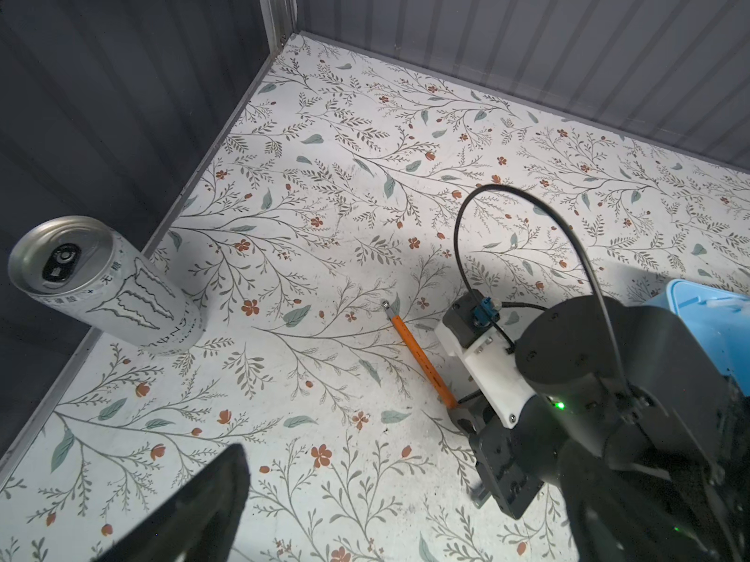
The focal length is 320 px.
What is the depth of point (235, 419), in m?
0.303
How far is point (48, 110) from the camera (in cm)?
26.6
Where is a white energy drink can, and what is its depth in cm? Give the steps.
Location: (75, 264)
Edge pixels: (91, 325), (129, 243)
Size in the image = √((129 − 91)² + (325 − 243)²) = 90 px
True size ≈ 5.8 cm
Depth = focal length × true size ÷ size in the image = 320 × 5.8 ÷ 90 = 20.6 cm
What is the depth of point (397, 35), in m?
0.566
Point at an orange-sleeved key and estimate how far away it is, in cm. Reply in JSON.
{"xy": [400, 326], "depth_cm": 35.7}
